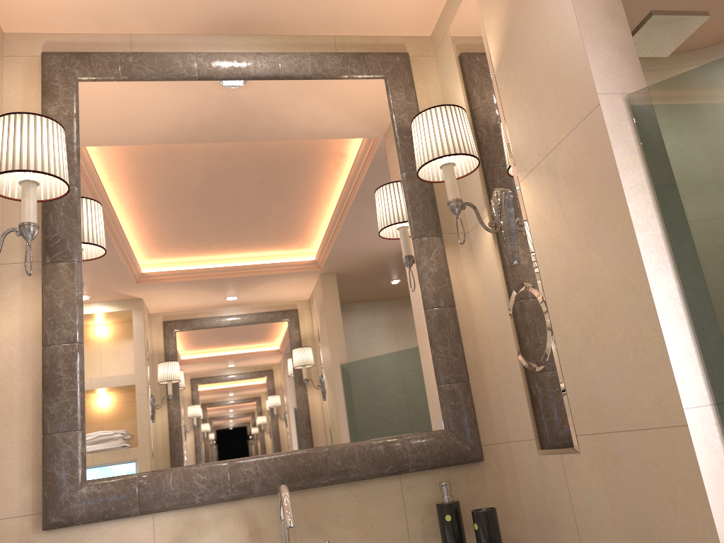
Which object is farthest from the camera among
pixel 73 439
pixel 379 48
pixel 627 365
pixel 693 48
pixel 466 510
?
pixel 693 48

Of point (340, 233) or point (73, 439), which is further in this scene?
point (340, 233)

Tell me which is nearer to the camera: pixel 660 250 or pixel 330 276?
pixel 660 250

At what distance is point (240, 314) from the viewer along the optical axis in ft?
5.67

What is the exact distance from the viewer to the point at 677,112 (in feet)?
14.6

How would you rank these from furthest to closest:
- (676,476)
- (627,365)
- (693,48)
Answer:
(693,48)
(627,365)
(676,476)

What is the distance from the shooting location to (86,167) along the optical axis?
1.76 meters

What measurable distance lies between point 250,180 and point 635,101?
3.11 meters

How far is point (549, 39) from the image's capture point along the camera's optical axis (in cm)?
143

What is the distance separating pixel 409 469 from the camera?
168cm

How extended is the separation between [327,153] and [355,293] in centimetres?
45

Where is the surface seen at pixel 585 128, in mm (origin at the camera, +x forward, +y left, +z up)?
(1323, -472, 302)

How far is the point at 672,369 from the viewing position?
3.69 feet

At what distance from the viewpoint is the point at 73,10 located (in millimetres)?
1808

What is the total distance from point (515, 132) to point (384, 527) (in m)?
1.09

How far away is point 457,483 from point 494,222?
723 mm

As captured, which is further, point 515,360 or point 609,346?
point 515,360

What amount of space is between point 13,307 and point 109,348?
27cm

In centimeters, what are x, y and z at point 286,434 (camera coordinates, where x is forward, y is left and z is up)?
(166, 20, -43)

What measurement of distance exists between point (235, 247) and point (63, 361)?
53 cm

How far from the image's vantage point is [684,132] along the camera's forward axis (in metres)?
4.42

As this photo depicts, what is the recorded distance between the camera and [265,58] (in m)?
1.96

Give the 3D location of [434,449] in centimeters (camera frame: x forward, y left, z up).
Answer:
(170, -20, -48)
